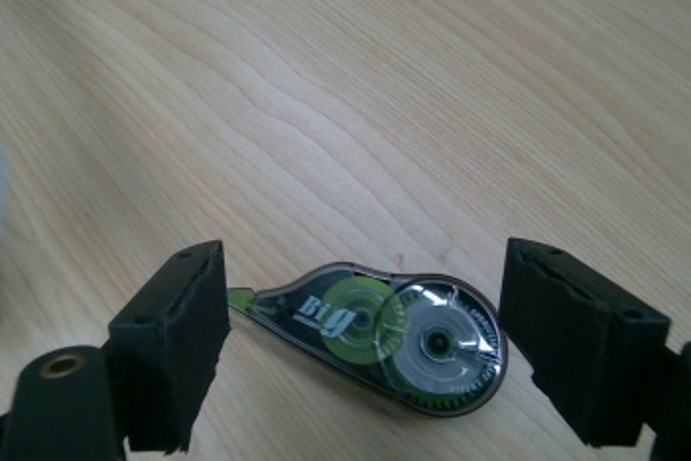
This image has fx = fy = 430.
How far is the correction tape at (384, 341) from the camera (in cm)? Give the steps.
Real size ≈ 3.9 cm
Opposite edges: (345, 373), (397, 274)
Apparent size = √((397 - 345)² + (373 - 274)²) = 112 px
Depth = focal length · real size / apparent size = 430 · 3.9 / 112 = 15.0 cm
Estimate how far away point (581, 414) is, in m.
0.073
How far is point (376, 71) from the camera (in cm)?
20.7
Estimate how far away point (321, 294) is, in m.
0.151
